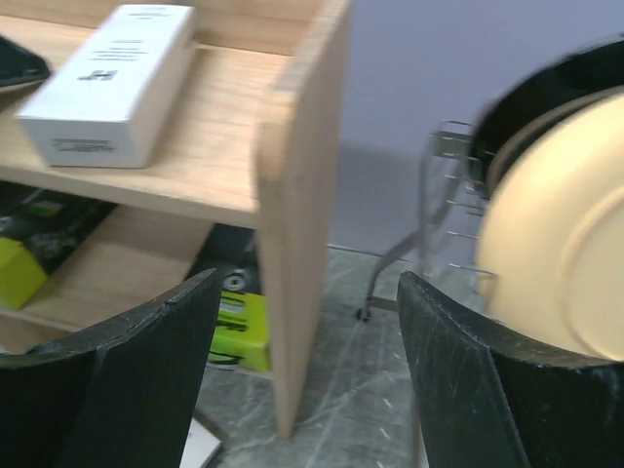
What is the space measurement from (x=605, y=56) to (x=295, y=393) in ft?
1.411

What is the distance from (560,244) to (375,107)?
0.374 meters

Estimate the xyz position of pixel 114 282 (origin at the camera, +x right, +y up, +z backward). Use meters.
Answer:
(-0.225, -0.055, -0.418)

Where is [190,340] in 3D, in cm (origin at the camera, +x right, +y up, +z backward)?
(-3.9, -3.3, -11.6)

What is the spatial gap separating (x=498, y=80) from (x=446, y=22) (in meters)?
0.098

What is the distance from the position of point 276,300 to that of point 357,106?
363 mm

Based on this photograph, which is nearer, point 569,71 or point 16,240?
point 569,71

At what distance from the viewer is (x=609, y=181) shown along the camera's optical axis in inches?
7.60

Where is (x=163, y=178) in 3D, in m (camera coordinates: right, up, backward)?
(-0.089, 0.030, -0.216)

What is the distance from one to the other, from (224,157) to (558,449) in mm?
213

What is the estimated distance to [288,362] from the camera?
0.337 meters

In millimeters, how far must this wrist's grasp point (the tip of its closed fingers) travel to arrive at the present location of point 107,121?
138

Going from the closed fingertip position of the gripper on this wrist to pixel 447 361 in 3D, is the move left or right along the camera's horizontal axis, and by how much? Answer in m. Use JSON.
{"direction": "right", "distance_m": 0.035}

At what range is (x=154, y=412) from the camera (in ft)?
0.303

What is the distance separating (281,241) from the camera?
0.219 meters

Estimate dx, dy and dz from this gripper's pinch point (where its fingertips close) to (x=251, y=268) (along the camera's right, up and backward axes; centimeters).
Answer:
(-6.2, -1.7, -22.6)

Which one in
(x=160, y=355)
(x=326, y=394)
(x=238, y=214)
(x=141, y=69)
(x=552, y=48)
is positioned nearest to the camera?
(x=160, y=355)

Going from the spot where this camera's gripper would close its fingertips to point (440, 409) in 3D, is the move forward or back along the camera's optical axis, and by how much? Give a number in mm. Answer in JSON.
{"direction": "back", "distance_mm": 55}

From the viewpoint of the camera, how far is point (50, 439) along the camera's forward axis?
0.061 metres

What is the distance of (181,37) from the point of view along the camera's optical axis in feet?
0.921

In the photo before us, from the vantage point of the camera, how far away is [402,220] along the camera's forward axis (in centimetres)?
68.0

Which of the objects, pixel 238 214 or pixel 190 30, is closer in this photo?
pixel 238 214

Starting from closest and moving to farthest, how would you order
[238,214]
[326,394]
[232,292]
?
1. [238,214]
2. [232,292]
3. [326,394]

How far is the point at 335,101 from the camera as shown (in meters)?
0.307

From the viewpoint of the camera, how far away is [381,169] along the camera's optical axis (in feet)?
1.997

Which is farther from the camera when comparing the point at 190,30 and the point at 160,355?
the point at 190,30

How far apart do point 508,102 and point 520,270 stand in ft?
0.395
